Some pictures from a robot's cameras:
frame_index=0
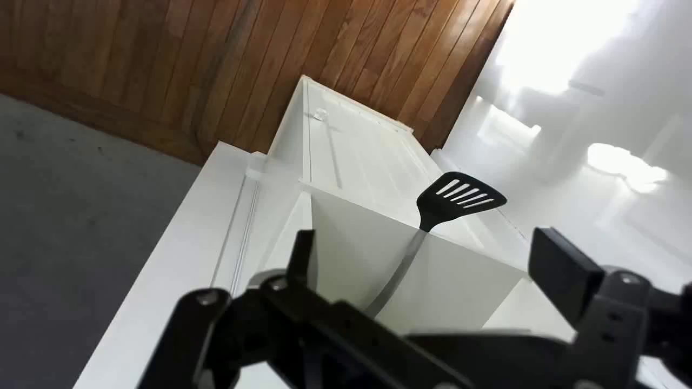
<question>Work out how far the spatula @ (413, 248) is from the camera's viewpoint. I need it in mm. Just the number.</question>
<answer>559</answer>
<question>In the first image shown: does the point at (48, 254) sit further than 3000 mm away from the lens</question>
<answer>No</answer>
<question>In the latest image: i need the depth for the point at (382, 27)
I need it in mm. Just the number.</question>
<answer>1189</answer>
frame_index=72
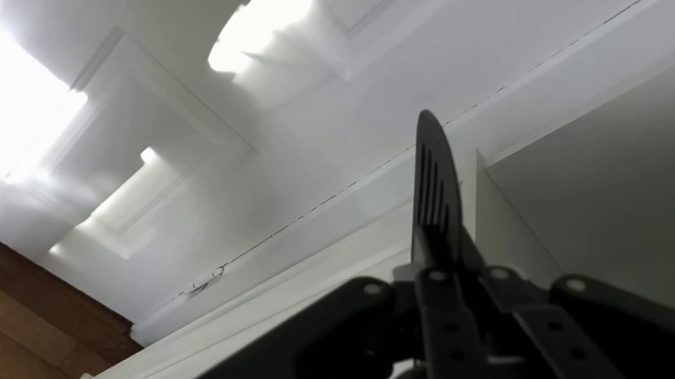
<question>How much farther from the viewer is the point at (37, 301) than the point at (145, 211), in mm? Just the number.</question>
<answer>113</answer>
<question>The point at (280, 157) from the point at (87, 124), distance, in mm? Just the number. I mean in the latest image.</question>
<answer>264</answer>
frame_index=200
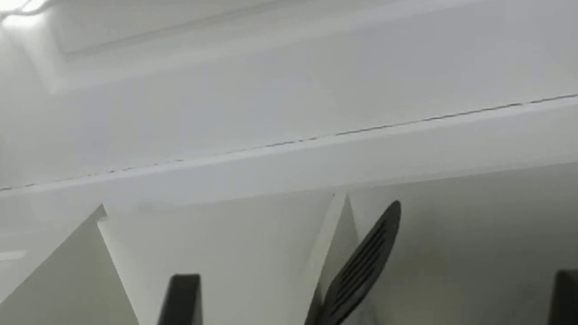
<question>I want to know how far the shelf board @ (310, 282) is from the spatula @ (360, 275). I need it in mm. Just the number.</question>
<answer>50</answer>
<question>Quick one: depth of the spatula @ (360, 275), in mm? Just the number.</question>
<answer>383</answer>
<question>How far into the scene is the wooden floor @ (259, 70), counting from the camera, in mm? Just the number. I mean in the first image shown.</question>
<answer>1215</answer>
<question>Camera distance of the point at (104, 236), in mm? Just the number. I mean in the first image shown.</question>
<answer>1404</answer>
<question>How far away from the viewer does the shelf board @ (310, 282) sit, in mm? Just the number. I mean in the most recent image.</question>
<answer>423</answer>
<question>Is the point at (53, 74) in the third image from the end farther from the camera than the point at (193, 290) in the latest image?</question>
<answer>Yes</answer>
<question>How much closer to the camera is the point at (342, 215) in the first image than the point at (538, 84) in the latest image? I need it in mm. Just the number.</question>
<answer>134</answer>
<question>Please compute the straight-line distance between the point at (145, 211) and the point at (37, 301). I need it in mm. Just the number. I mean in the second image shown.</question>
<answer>310</answer>
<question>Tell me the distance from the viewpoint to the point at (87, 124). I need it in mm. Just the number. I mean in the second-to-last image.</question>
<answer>641</answer>
